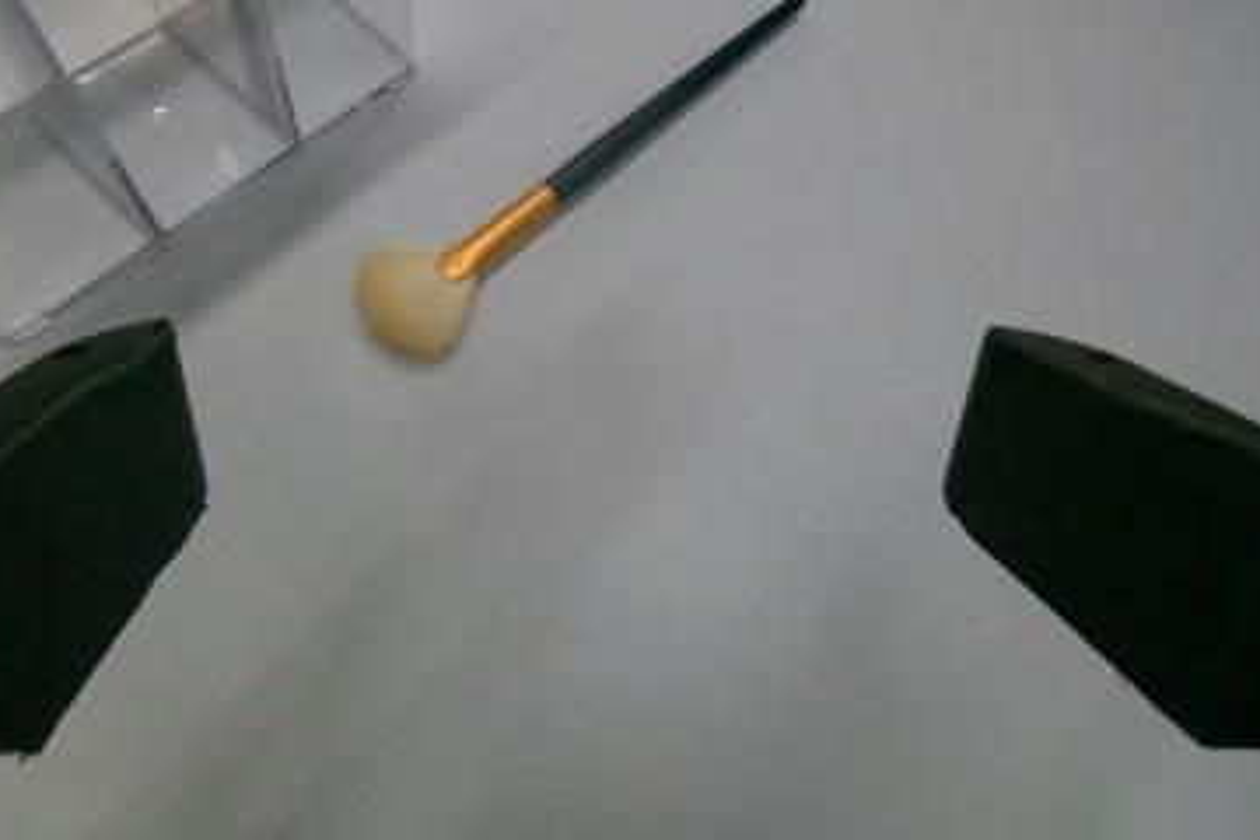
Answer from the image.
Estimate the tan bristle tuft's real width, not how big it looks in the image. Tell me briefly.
The tan bristle tuft has a width of 2.6 cm.
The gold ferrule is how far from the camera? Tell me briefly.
The distance between the lens and the gold ferrule is 18.7 cm.
